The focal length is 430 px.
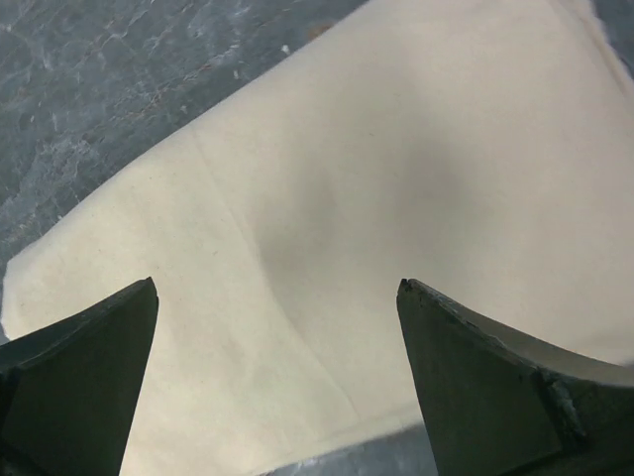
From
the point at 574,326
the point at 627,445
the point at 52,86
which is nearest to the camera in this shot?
the point at 627,445

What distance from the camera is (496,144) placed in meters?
0.228

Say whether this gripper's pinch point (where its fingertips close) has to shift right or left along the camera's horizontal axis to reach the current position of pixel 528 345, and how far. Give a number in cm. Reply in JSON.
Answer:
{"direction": "right", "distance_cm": 5.8}

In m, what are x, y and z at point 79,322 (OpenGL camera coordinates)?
(-0.056, -0.020, -0.096)

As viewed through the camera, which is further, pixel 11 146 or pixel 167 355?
pixel 11 146

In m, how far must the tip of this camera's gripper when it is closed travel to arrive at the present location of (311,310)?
0.104

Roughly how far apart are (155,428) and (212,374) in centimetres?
5.7

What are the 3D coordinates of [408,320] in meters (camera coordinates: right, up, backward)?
(0.029, -0.027, -0.141)

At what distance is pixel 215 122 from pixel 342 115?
7.0cm

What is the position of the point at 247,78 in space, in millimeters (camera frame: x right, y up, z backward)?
(-42, 95, -253)

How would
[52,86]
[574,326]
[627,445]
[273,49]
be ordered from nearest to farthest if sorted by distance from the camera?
[627,445]
[574,326]
[273,49]
[52,86]

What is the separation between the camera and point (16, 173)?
0.947ft

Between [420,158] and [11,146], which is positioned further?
[11,146]

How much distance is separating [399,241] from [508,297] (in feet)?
0.202

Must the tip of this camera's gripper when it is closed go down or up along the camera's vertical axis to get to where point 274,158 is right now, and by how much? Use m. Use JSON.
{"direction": "up", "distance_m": 0.062}

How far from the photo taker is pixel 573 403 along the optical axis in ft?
0.209

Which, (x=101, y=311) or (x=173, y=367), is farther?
(x=173, y=367)

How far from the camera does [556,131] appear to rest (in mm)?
223

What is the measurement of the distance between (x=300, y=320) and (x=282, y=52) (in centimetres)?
15.7

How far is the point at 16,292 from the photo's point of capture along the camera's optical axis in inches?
9.47

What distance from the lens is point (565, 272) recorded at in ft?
0.736

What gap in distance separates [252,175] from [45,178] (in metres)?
0.160

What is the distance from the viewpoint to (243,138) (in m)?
0.238

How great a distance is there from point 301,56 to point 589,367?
21.2 centimetres

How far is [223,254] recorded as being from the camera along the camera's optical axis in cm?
24.9

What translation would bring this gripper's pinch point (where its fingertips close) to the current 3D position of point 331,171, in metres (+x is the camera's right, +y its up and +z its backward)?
(0.022, 0.054, -0.091)

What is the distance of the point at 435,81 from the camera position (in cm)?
23.1
